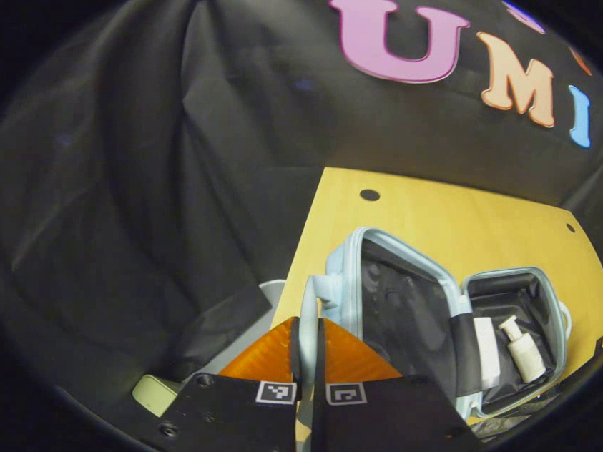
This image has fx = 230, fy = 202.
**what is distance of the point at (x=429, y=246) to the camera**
I'd estimate 43.9 cm.

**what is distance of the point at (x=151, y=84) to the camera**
I'd estimate 38.5 cm.

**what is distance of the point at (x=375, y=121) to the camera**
I'd estimate 54.1 cm.

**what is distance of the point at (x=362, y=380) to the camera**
I'd estimate 6.9 cm.

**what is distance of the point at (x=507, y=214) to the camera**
I'd estimate 51.0 cm.

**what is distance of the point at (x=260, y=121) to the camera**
I'd estimate 59.0 cm.

